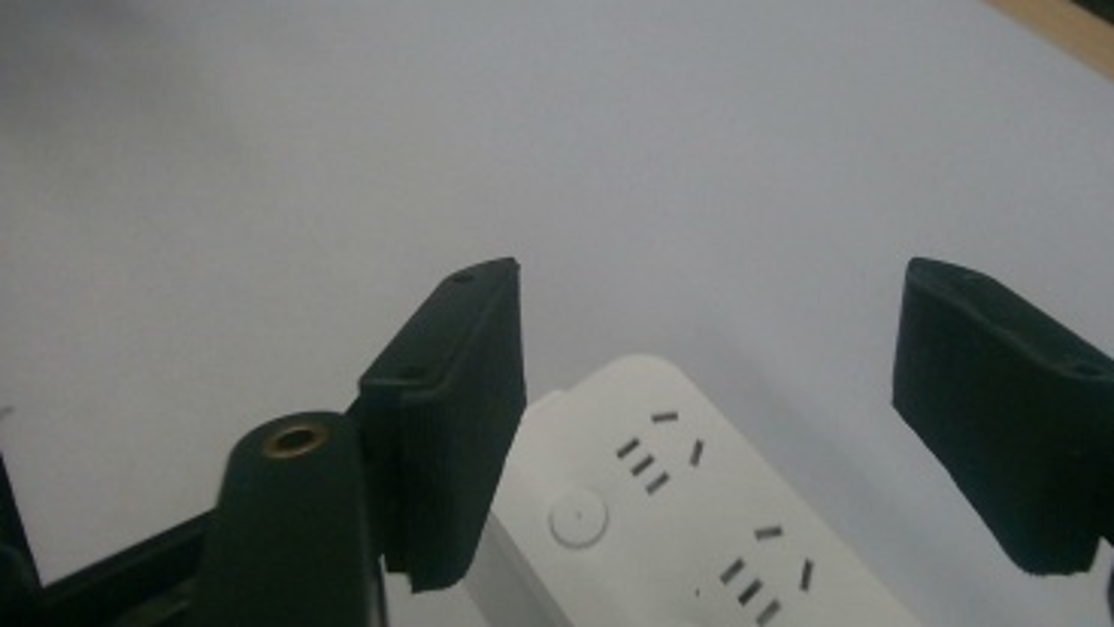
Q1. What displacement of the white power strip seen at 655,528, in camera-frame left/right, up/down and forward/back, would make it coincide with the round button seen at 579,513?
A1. left by 2.0 cm, up by 0.4 cm and back by 0.1 cm

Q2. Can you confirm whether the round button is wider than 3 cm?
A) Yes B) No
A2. B)

